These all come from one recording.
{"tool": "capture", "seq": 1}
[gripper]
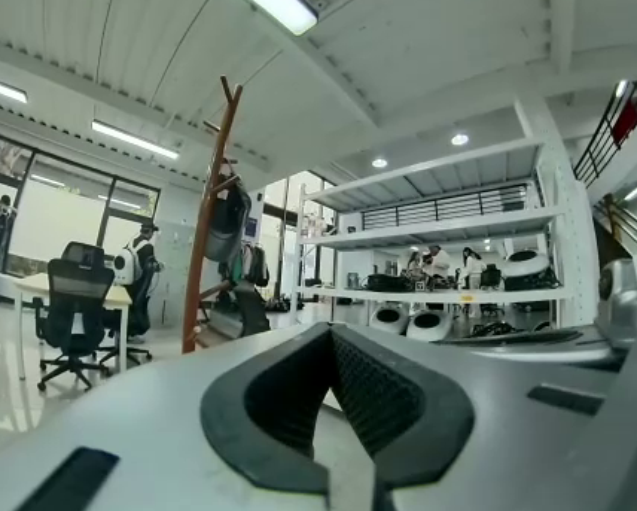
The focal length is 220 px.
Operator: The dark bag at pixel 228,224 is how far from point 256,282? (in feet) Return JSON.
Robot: {"value_ft": 14.1}
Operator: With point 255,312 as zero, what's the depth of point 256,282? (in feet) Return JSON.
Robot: {"value_ft": 9.2}
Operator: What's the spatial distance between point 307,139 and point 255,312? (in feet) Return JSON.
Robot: {"value_ft": 7.0}
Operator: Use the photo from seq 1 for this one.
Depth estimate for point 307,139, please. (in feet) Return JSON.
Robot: {"value_ft": 8.6}
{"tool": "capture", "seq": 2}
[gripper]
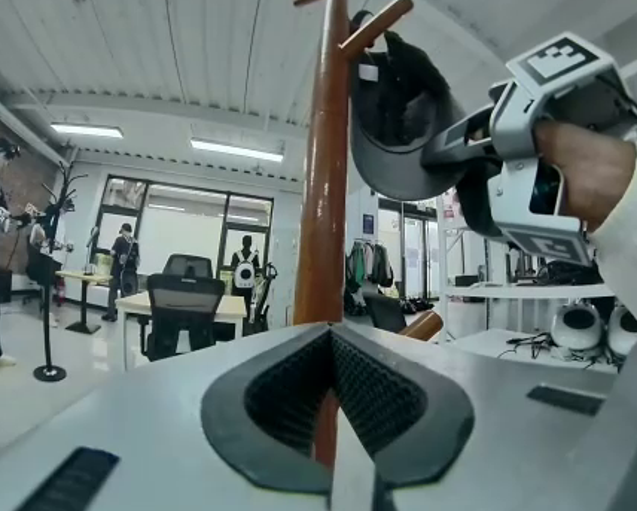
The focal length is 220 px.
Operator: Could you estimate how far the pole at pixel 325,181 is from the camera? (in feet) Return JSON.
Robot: {"value_ft": 0.5}
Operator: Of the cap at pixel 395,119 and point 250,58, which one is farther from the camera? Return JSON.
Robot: {"value": "point 250,58"}
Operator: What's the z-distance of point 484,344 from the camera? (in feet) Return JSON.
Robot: {"value_ft": 3.7}
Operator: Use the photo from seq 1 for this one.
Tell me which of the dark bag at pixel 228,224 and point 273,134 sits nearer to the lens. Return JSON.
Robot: {"value": "dark bag at pixel 228,224"}
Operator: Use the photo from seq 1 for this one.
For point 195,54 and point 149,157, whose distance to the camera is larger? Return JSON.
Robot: {"value": "point 149,157"}
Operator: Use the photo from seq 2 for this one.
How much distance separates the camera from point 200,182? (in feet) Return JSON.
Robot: {"value_ft": 12.4}
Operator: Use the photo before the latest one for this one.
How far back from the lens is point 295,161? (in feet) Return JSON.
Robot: {"value_ft": 9.8}
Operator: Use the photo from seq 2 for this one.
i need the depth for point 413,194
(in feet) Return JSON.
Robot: {"value_ft": 0.7}
